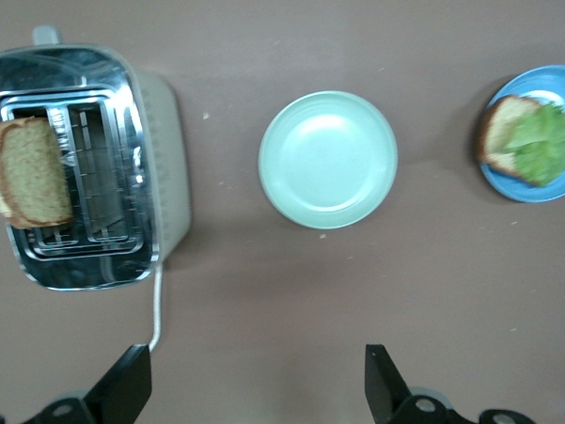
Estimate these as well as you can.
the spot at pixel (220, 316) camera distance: 60 cm
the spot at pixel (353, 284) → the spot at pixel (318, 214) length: 14 cm
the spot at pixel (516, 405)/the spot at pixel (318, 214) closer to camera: the spot at pixel (318, 214)
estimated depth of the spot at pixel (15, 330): 58 cm
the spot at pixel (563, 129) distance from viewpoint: 50 cm
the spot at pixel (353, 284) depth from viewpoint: 59 cm
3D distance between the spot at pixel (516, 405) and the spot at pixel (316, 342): 40 cm
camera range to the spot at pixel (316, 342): 61 cm
